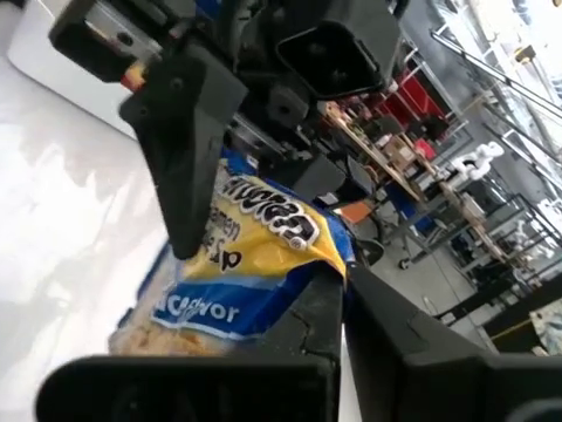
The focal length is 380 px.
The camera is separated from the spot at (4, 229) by 297 mm.
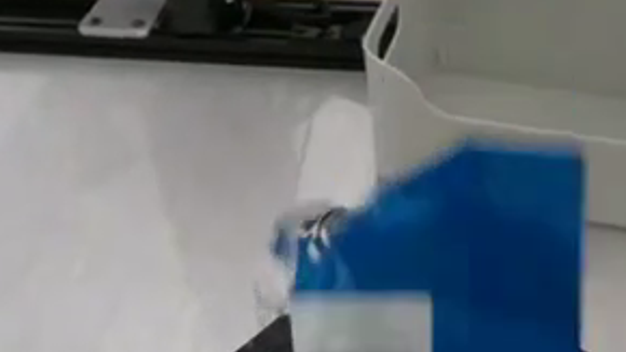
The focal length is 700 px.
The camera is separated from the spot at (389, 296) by 77 mm.
